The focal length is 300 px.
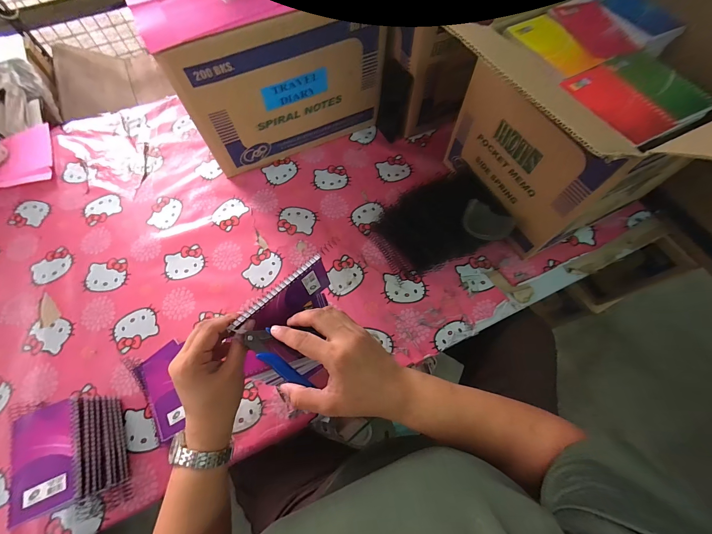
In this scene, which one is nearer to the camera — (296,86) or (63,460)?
(63,460)

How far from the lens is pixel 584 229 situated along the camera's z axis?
2.066ft

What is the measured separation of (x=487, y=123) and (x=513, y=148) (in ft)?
0.231

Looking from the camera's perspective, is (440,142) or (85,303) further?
(440,142)

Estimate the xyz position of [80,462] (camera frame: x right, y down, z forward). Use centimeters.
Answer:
(-37.8, 26.7, 41.0)

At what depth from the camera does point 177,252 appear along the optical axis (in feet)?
2.091

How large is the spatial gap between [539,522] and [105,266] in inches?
30.99

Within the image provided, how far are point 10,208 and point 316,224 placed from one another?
27.46 inches

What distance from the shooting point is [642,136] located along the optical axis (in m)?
0.370

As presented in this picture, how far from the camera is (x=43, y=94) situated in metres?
0.990

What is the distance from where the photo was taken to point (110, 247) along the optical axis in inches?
25.07

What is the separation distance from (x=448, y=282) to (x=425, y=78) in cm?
42.3

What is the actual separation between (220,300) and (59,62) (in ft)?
4.719

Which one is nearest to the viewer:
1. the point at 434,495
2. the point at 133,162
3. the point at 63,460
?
the point at 434,495

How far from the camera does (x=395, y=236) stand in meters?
0.631

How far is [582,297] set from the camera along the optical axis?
88.8 cm

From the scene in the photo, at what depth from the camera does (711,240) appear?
0.582 m

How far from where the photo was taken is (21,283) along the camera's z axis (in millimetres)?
601

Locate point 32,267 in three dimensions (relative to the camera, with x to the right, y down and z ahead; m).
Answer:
(-0.661, 0.002, 0.612)

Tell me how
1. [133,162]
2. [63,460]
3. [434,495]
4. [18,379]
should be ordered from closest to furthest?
[434,495] < [63,460] < [18,379] < [133,162]

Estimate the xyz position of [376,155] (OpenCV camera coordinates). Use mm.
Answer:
(50, -276, 738)

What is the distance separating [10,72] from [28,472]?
4.111ft

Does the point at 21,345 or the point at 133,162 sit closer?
the point at 21,345
